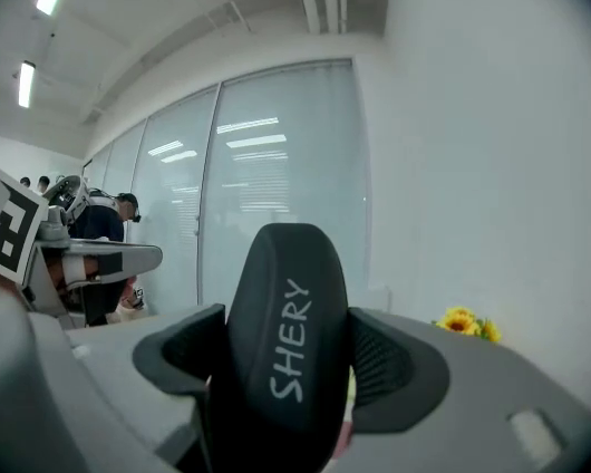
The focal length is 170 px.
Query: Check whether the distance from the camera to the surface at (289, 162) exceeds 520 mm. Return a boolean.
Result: true
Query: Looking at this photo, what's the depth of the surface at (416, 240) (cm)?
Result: 74.9
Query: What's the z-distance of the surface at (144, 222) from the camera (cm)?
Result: 123.7
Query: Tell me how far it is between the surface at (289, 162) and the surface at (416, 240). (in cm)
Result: 79.7
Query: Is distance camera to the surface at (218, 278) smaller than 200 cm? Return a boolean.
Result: true
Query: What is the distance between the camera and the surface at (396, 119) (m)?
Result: 0.752
